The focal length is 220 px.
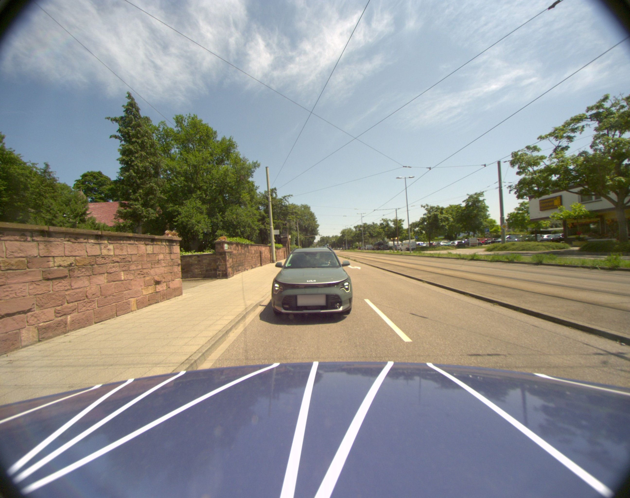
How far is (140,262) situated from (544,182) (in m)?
25.4

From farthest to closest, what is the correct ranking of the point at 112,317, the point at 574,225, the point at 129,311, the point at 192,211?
the point at 574,225 → the point at 192,211 → the point at 129,311 → the point at 112,317

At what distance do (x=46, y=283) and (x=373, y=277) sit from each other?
11.6 metres

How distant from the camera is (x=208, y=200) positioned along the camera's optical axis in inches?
1279

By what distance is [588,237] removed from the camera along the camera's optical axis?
24.1m

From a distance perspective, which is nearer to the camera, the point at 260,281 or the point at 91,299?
the point at 91,299

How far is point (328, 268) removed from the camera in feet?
21.7

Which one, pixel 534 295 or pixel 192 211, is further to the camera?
pixel 192 211

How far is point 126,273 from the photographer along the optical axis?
5.43 meters

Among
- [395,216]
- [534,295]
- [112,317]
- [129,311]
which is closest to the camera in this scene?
[112,317]

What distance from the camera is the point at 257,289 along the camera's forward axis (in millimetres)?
9135

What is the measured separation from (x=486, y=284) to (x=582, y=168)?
52.7 ft

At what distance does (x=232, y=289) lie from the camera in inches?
372

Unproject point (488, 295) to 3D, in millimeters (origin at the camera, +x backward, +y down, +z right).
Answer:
(-6573, 1317, 5106)

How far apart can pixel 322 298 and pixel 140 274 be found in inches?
197

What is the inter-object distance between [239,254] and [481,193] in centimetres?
4326

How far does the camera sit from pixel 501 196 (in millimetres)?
25757

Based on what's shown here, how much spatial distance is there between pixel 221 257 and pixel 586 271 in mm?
16474

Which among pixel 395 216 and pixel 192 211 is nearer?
pixel 192 211

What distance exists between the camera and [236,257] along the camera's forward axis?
13.8m

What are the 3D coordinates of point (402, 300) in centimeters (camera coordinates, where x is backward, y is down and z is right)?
(-681, 150, 266)

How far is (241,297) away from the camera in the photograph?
784 centimetres

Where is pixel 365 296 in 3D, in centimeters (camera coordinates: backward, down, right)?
(-757, 152, 170)
